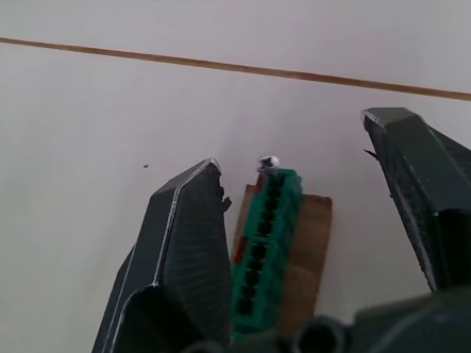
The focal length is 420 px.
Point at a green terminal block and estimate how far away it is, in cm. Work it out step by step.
Pixel: (267, 247)
Edge pixels: (239, 246), (287, 256)
Span in the image = √((287 − 239)² + (256 − 246)²) = 49 px
True span ≈ 1.3 cm
Distance from the camera = focal length × true span ÷ span in the image = 420 × 1.3 ÷ 49 = 11.1 cm
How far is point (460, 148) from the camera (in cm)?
7.3
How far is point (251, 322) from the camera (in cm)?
9.8
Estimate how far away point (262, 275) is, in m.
0.102
